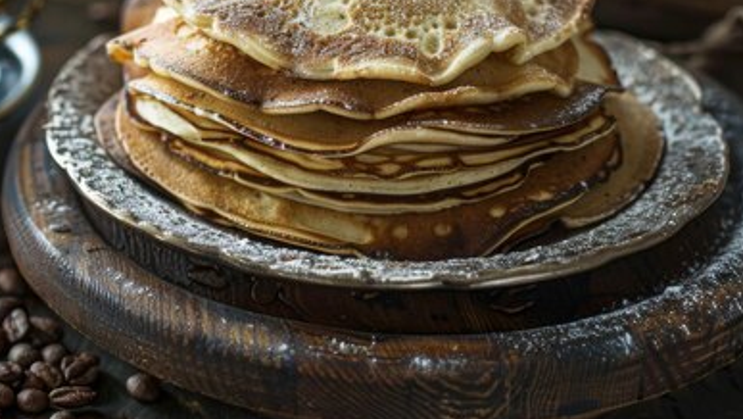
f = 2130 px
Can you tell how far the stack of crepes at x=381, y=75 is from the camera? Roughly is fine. 0.67m
